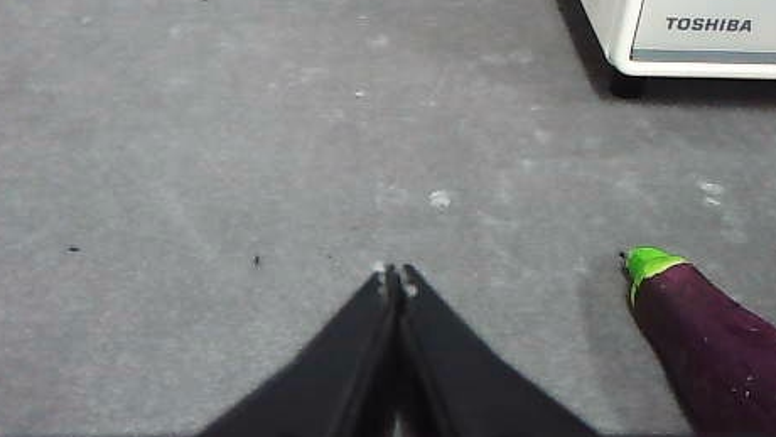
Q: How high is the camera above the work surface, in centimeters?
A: Roughly 21.4cm.
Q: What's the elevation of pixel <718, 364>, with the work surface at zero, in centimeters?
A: Roughly 2.4cm.
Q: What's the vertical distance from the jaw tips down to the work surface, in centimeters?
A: Roughly 12.0cm.
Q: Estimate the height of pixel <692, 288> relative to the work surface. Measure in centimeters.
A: Roughly 2.5cm.
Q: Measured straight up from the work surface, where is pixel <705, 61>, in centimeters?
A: Roughly 3.4cm.
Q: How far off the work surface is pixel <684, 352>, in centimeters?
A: Roughly 1.6cm.
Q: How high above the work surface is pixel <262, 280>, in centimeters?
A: Roughly 0.0cm.
